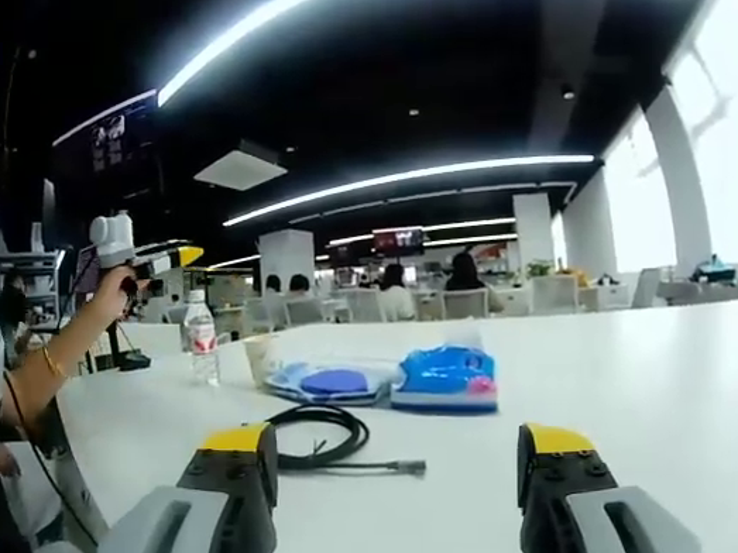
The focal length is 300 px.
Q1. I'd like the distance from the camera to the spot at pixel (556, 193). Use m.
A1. 4.93 m

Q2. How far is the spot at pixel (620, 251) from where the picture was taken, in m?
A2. 3.18 m

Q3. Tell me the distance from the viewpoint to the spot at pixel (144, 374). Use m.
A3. 0.53 m

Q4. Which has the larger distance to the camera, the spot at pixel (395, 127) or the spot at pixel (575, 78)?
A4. The spot at pixel (395, 127)

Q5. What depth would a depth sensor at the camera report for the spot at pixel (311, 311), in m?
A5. 3.34 m

